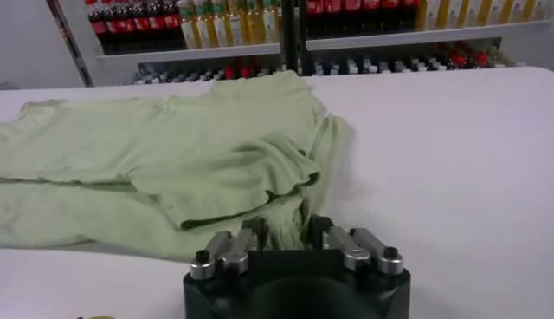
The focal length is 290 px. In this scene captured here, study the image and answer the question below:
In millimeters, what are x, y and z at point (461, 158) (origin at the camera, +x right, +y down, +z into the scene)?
(191, -5, 300)

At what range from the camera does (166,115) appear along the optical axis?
45.3cm

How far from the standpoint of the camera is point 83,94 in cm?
59.9

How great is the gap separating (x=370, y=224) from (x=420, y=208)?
4.8 cm

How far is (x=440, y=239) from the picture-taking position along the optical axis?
0.218m

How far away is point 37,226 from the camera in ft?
0.880

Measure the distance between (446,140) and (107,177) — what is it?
38.7 centimetres

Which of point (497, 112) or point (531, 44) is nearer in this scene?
point (497, 112)

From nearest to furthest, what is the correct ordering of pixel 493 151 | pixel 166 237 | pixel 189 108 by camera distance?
1. pixel 166 237
2. pixel 493 151
3. pixel 189 108

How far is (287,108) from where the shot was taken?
1.424 feet

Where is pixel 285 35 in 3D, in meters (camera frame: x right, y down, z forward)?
(0.019, -0.482, 1.089)

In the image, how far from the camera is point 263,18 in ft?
3.821

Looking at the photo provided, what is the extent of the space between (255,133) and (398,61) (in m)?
1.144

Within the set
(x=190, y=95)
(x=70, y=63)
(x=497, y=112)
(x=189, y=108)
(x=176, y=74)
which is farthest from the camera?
(x=70, y=63)

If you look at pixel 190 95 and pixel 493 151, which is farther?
pixel 190 95

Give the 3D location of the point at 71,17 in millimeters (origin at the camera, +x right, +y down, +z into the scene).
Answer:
(-1346, -934, 1834)

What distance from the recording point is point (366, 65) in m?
1.247

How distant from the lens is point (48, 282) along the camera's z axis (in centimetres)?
21.8

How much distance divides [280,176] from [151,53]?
1.246 metres

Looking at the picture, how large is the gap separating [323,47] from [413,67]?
0.408 m

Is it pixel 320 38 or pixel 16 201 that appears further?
pixel 320 38

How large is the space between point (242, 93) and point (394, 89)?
254 mm

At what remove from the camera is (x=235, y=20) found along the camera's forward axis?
117.8cm
